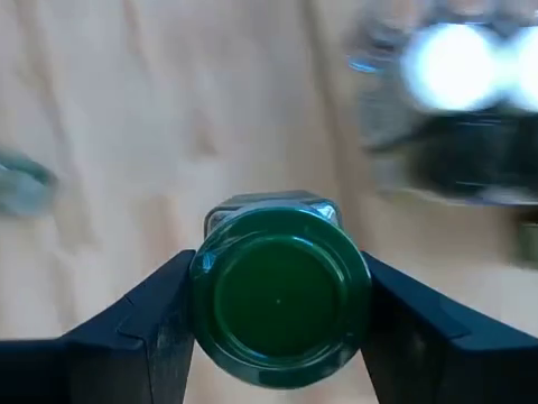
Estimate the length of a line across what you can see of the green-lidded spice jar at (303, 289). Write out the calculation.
Physical size ≈ 4.1 cm
Edge pixels: (192, 293), (370, 287)
Apparent size = √((370 - 192)² + (293 - 287)²) = 178 px
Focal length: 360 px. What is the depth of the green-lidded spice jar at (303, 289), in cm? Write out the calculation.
Distance from the camera = focal length × physical size / apparent size = 360 × 4.1 / 178 = 8.3 cm
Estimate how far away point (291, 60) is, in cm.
33.3
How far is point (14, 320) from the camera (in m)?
0.33
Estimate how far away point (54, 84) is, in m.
0.34
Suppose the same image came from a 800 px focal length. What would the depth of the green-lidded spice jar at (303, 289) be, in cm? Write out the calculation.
Distance from the camera = focal length × physical size / apparent size = 800 × 4.1 / 178 = 18.4 cm
